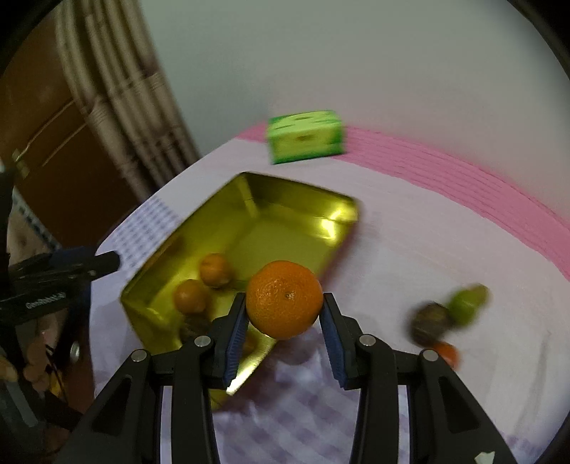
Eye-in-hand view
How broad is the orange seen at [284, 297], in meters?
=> Just about 0.038 meters.
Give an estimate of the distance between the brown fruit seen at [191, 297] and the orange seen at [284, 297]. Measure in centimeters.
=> The distance is about 14.1 centimeters.
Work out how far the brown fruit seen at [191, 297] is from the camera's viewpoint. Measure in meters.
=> 0.202 meters, roughly.
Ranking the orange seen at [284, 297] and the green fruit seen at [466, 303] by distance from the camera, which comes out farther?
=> The green fruit is further away.
